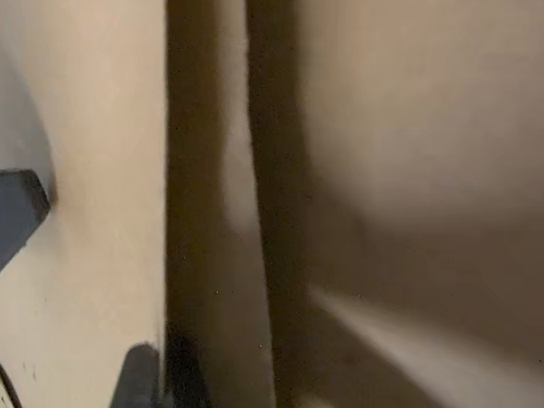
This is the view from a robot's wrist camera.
Say the depth of the point at x=286, y=312.
Answer: About 104 mm.
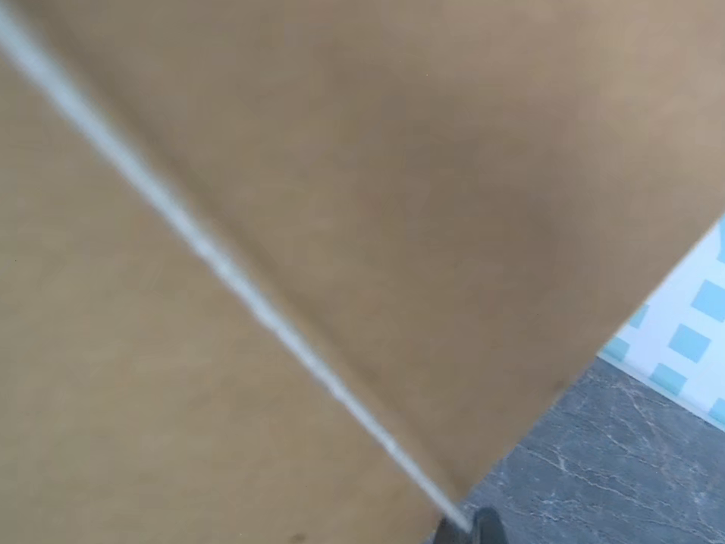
Say the depth of the point at x=695, y=379.
Answer: About 434 mm.
